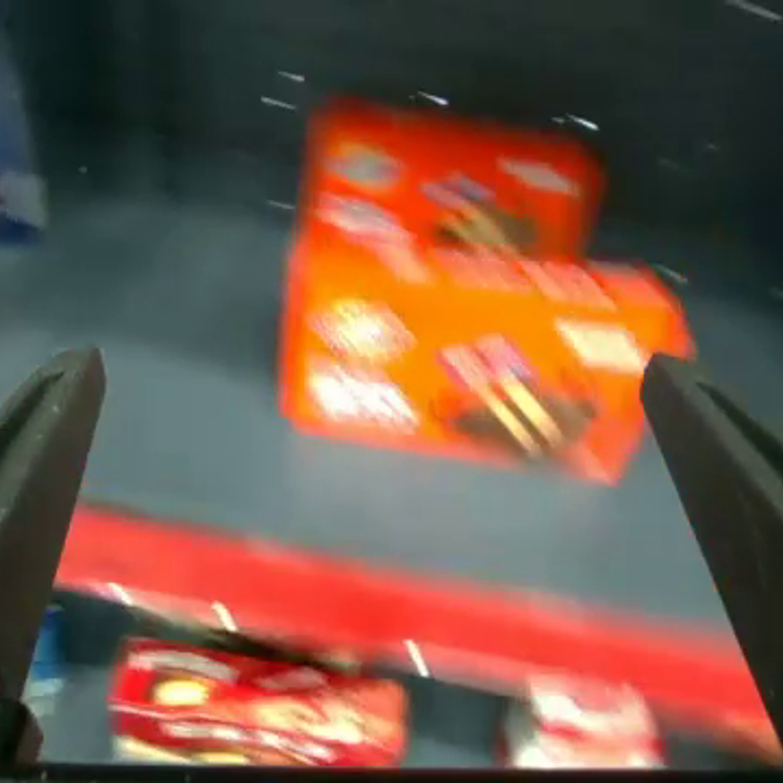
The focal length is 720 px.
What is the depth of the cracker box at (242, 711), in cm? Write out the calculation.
Real size ≈ 22.9 cm
Edges: (114, 696), (405, 730)
Size in pixels = sqrt((405 - 114)^2 + (730 - 696)^2) = 293 px
Distance = focal length * real size / size in pixels = 720 * 22.9 / 293 = 56.3 cm
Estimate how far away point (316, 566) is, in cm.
32.5
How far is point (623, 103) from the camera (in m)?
0.45
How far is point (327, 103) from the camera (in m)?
0.49
